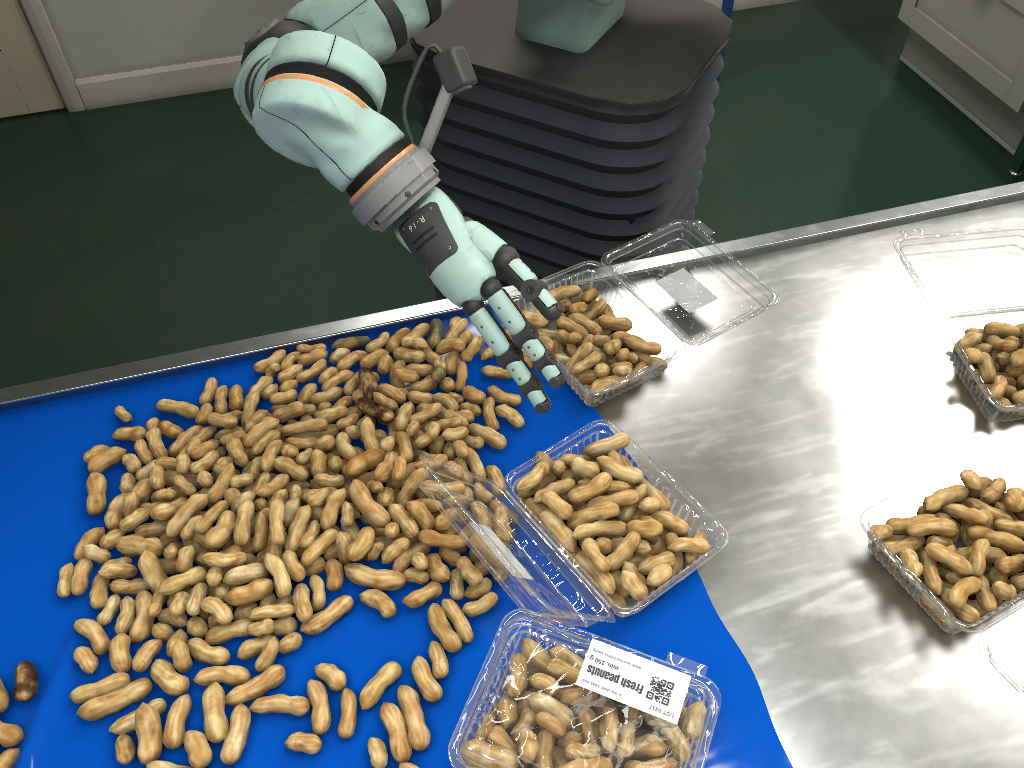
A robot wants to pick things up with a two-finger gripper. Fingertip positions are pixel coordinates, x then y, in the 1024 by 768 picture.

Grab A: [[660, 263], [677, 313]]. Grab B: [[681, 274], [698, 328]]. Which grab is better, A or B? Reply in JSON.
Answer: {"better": "B", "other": "finger_hits_object"}

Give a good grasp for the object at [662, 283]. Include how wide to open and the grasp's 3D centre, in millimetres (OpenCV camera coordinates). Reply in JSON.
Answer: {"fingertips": [[654, 283], [699, 325]], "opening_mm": 81, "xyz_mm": [185, -90, 980]}

